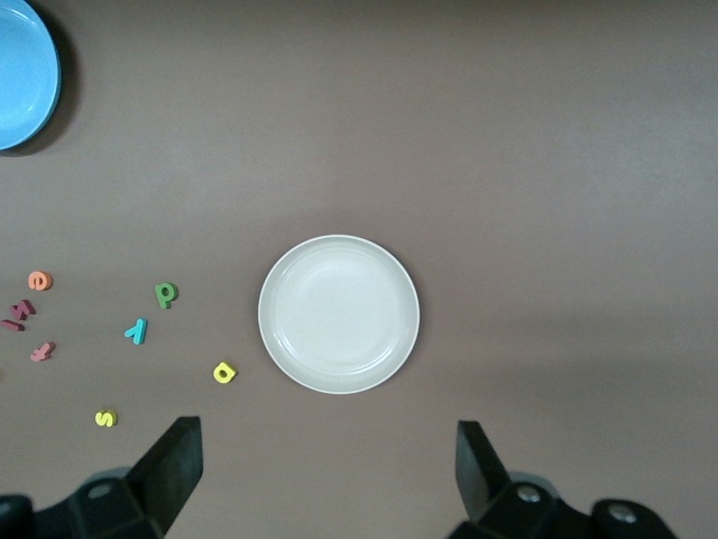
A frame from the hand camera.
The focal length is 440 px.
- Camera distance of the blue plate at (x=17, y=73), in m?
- 0.552 m
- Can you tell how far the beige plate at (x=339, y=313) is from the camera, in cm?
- 55.1 cm
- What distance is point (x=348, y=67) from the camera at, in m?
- 0.527 m
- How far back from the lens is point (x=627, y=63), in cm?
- 50.5 cm
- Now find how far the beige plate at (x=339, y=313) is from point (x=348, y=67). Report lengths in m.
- 0.303 m
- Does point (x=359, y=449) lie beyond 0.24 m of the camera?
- yes
